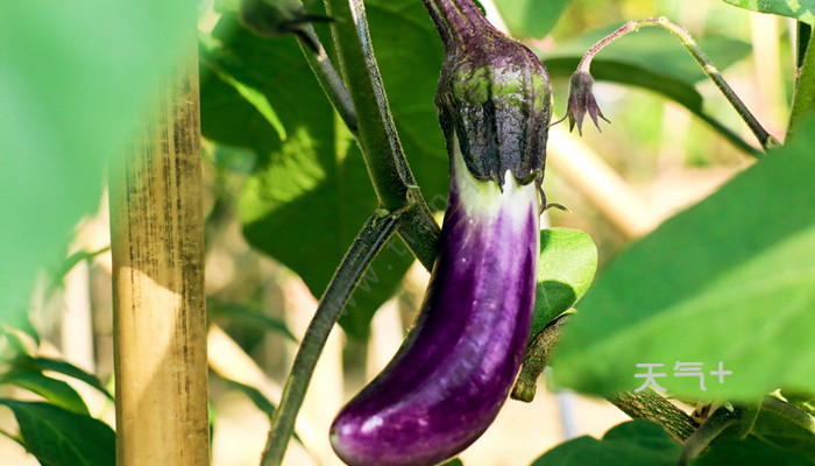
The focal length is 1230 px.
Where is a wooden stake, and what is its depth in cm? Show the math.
Position in the image: (160, 284)
Endpoints: (160, 463), (191, 54)
Size in the image = sqrt((191 - 160)**2 + (463 - 54)**2) = 410 px
Actual size ~ 16.1 cm
Depth = focal length * actual size / size in the image = 1230 * 16.1 / 410 = 48.3 cm
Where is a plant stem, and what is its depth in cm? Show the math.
Position in the image: (699, 58)
Endpoints: (619, 28), (778, 142)
Size in the image = sqrt((778 - 619)**2 + (142 - 28)**2) = 196 px
Actual size ~ 8.8 cm
Depth = focal length * actual size / size in the image = 1230 * 8.8 / 196 = 55.2 cm
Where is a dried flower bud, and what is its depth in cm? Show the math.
Position in the image: (581, 101)
Endpoints: (580, 70), (581, 135)
Size in the image = sqrt((581 - 580)**2 + (135 - 70)**2) = 65 px
Actual size ~ 2.7 cm
Depth = focal length * actual size / size in the image = 1230 * 2.7 / 65 = 51.1 cm
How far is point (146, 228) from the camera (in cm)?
48.0
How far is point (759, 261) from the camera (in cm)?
33.8
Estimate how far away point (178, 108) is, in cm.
48.2
